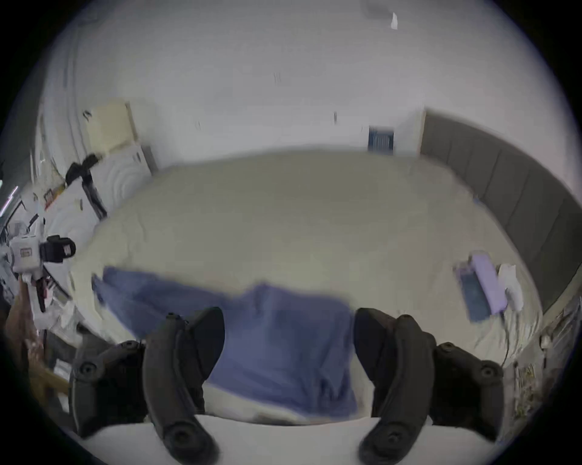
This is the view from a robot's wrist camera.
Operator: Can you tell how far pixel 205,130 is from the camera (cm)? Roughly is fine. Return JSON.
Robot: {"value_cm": 102}
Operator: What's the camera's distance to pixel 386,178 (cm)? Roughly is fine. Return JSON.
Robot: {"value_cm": 56}
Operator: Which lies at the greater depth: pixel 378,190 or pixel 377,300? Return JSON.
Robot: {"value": "pixel 378,190"}
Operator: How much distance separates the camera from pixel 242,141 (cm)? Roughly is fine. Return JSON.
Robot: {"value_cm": 107}
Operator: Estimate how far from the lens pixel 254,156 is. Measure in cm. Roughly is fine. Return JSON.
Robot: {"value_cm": 94}
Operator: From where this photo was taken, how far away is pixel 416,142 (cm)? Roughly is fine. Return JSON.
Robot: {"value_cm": 86}
